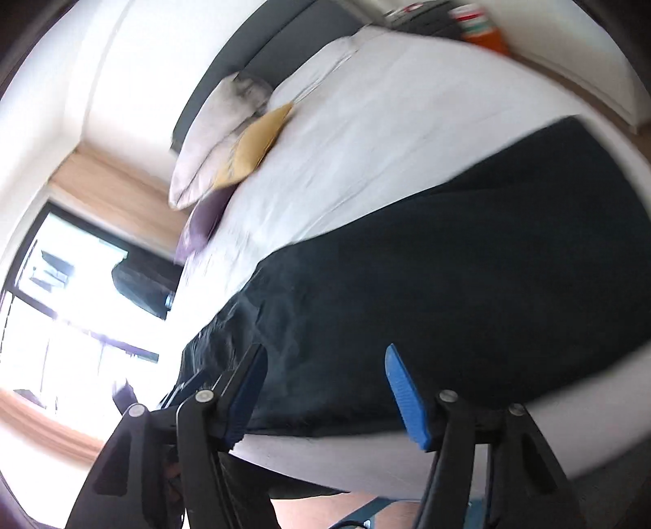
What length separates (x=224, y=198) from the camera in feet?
3.788

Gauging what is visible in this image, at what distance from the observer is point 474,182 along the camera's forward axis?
7.39 inches

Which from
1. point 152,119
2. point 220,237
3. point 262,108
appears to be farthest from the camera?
point 152,119

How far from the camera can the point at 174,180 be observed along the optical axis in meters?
1.643

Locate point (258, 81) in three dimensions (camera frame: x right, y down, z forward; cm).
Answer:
(-53.3, -160.8, 147.1)

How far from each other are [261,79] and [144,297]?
2126 mm

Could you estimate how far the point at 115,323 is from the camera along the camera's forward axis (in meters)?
2.029

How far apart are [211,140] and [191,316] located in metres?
1.257

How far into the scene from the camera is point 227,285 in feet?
2.000

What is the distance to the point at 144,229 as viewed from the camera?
84.52 inches

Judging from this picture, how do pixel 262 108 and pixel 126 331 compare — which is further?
pixel 126 331

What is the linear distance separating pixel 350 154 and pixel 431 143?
179 millimetres

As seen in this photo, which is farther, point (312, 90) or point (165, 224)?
point (165, 224)

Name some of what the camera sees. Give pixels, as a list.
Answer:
- pants (448, 305)

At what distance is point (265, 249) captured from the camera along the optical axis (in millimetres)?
504

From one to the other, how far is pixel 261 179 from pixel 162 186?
2.601 metres

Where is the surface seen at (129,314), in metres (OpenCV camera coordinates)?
(-2.220, 0.358, 2.184)

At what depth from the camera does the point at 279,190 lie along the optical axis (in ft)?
1.991
